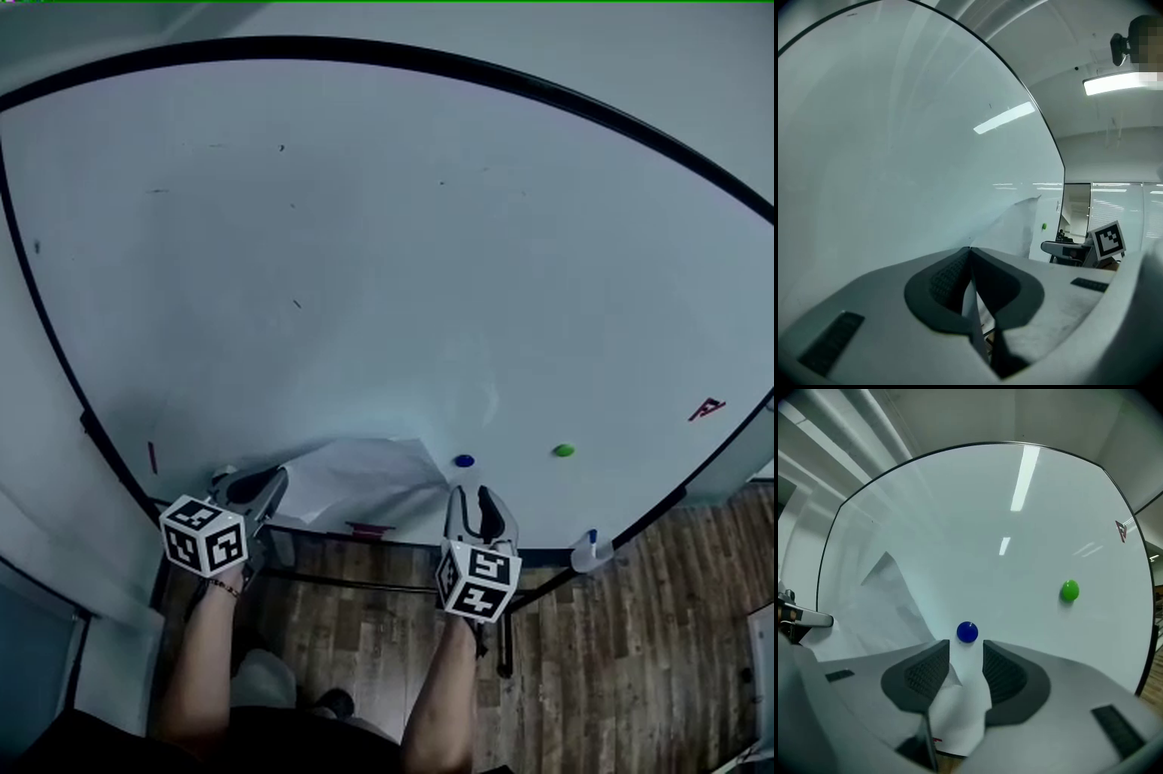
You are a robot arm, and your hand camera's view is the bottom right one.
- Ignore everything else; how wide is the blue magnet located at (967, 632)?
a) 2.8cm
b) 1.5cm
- a
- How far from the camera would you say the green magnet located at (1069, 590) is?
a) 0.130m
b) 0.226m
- a
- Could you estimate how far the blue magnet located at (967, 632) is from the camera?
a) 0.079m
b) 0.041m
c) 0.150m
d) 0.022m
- c
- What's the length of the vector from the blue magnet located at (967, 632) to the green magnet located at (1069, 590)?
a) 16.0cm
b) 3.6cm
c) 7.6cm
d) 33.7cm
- a
